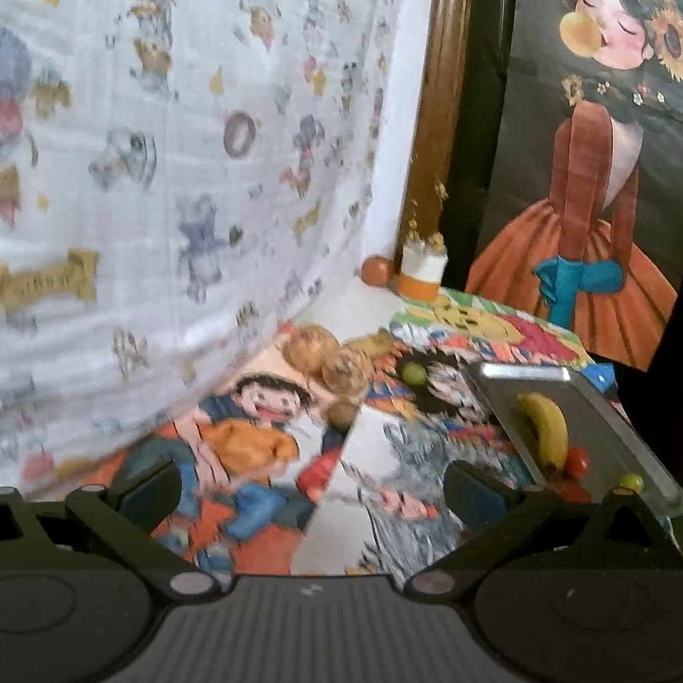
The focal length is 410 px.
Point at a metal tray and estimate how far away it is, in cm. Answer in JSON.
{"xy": [615, 450], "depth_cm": 37.8}
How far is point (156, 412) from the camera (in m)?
0.28
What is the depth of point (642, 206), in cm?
72.1
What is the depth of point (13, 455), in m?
0.17
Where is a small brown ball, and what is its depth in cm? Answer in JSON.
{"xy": [309, 345], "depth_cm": 43.0}
